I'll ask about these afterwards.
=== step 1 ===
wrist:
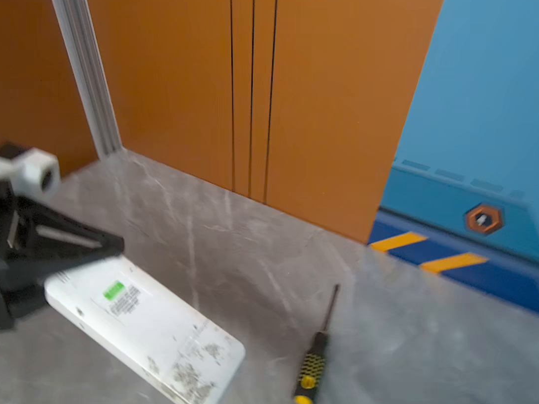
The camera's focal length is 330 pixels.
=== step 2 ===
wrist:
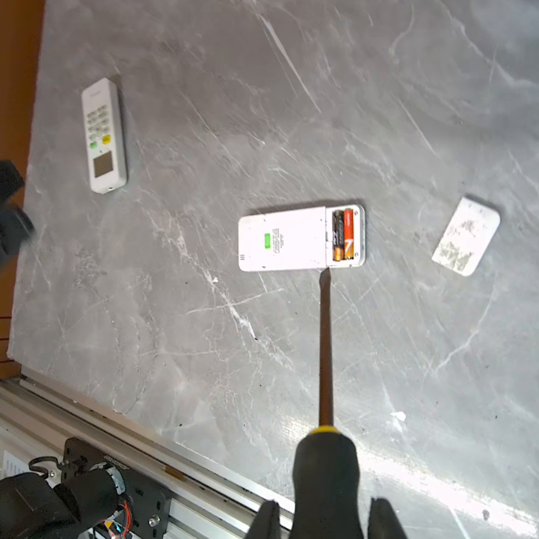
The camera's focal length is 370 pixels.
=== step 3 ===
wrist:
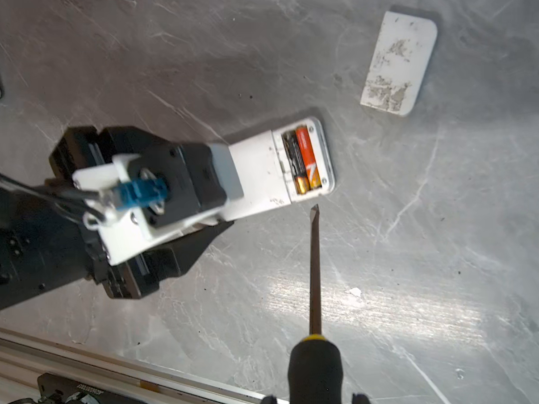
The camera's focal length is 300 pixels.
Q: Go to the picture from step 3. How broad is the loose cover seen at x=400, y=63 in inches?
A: Something like 1.4 in.
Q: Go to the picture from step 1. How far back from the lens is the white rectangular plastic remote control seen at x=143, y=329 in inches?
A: Roughly 8.9 in.
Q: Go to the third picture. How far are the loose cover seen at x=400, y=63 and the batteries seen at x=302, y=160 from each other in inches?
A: It comes to 3.5 in.
